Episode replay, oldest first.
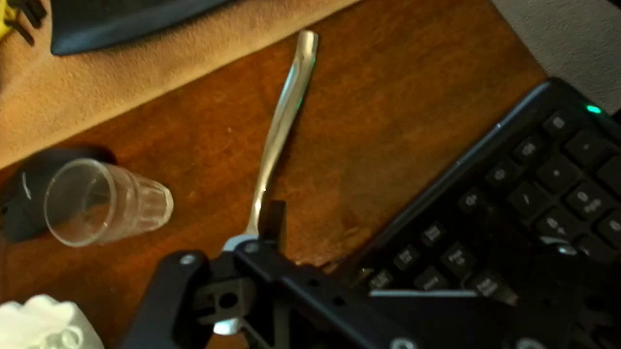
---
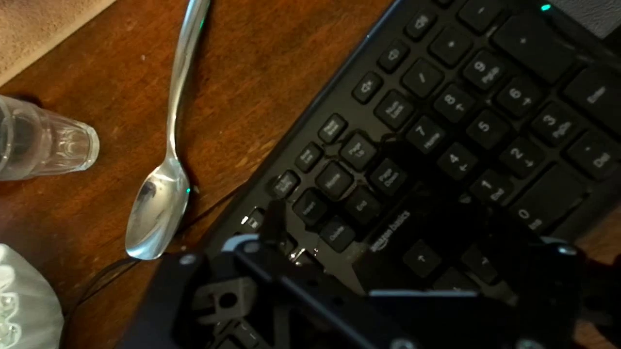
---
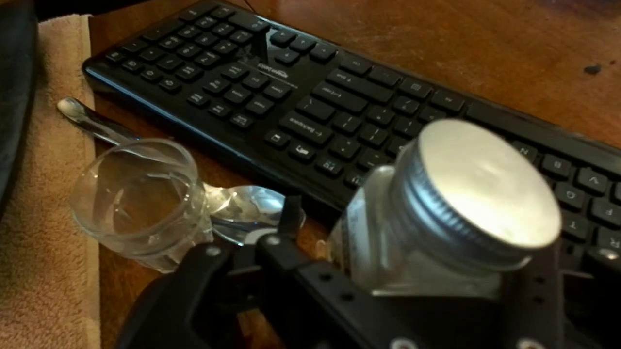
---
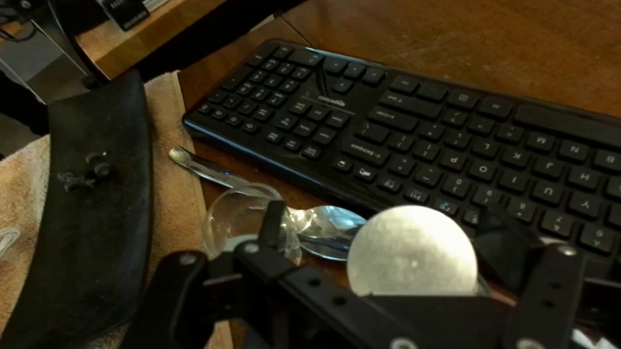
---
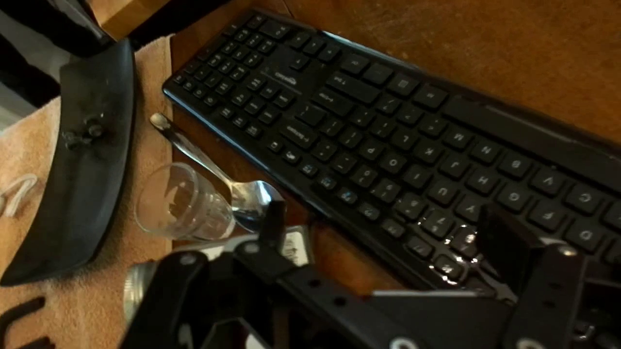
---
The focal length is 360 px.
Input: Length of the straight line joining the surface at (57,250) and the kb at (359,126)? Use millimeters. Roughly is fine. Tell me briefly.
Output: About 272mm.
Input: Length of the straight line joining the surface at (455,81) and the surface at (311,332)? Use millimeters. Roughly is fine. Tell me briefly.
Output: About 240mm apart.
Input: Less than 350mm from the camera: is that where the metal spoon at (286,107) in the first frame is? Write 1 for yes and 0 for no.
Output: 1
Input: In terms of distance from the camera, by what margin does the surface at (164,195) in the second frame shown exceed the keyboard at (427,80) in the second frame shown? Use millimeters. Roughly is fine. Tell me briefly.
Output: Estimated 54mm.
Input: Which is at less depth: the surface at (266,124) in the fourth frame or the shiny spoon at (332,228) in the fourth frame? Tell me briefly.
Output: The shiny spoon at (332,228) in the fourth frame.
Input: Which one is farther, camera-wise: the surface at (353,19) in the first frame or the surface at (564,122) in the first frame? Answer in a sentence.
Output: My answer is the surface at (353,19) in the first frame.
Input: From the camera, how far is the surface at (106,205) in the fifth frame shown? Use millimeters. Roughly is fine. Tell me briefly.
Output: Estimated at 313mm.
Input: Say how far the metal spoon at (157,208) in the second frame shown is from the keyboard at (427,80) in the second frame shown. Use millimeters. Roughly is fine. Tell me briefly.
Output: roughly 172mm
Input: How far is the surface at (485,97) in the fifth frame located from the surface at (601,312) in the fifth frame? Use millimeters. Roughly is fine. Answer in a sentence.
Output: They're about 164mm apart.
